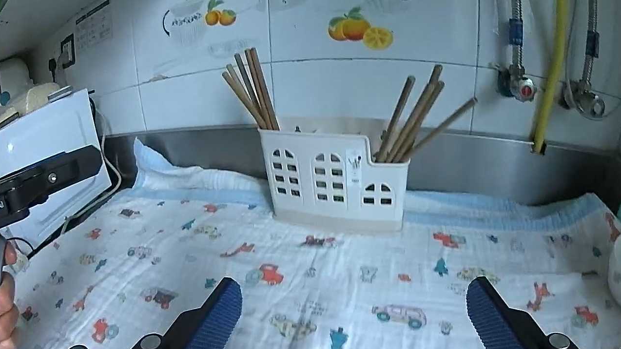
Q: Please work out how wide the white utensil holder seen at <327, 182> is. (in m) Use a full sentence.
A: The white utensil holder seen at <327, 182> is approximately 0.189 meters in width.
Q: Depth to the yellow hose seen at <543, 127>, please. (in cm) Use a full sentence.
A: Relative to the camera, the yellow hose seen at <543, 127> sits at a depth of 41.5 centimeters.
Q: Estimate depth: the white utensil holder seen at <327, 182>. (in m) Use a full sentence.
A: From where the picture was taken, the white utensil holder seen at <327, 182> is about 0.384 meters away.
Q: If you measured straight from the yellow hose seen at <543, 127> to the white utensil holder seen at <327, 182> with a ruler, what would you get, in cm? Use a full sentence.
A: A straight line from the yellow hose seen at <543, 127> to the white utensil holder seen at <327, 182> would be 36.4 centimeters long.
